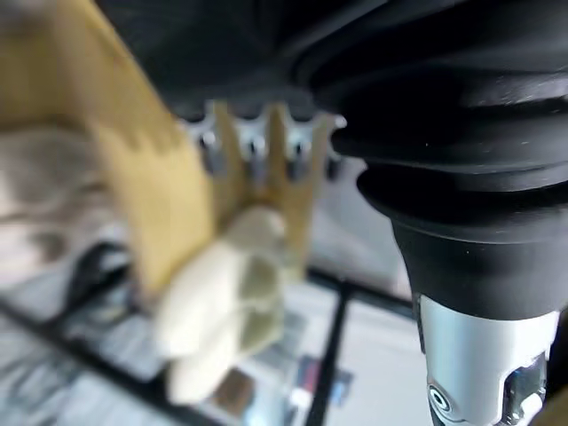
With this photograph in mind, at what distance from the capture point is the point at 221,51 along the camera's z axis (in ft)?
0.24

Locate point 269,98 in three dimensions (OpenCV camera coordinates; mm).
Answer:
(-7, -42, 91)

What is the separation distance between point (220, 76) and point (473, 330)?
0.12m

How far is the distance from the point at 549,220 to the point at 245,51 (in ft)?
0.28

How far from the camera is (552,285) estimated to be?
81mm

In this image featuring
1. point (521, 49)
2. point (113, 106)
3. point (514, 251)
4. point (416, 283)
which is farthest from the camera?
point (113, 106)

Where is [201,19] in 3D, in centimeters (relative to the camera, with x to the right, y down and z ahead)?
(-2.1, -5.0, 6.6)

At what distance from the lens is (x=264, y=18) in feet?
0.21

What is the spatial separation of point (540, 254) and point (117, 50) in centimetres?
23.2

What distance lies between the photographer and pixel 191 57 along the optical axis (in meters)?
0.08

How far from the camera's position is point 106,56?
0.553 ft

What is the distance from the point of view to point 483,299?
0.286ft

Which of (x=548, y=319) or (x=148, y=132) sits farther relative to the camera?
(x=148, y=132)

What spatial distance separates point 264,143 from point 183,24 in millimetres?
66

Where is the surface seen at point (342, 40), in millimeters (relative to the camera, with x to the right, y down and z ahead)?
(12, -43, 64)

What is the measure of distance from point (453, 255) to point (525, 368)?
54 mm

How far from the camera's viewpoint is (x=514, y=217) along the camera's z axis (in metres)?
0.07

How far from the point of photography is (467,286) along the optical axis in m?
0.09

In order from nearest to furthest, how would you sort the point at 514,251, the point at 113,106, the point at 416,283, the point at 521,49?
the point at 521,49, the point at 514,251, the point at 416,283, the point at 113,106

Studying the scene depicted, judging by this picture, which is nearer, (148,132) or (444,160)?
(444,160)

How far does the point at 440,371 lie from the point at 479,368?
0.054 ft

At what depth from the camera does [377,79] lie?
0.06 meters

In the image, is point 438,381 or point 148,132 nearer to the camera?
point 438,381
